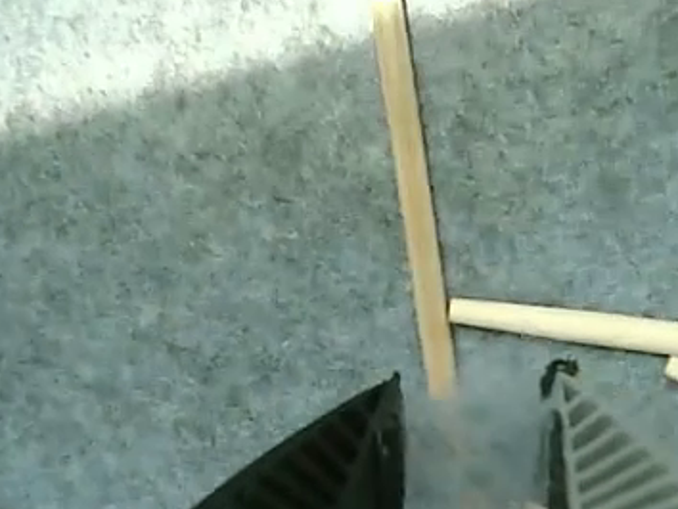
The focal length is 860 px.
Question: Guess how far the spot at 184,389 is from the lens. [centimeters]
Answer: approx. 17.7 cm

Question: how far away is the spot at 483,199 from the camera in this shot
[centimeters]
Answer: approx. 15.5 cm

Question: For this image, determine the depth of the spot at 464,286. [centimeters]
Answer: approx. 15.8 cm

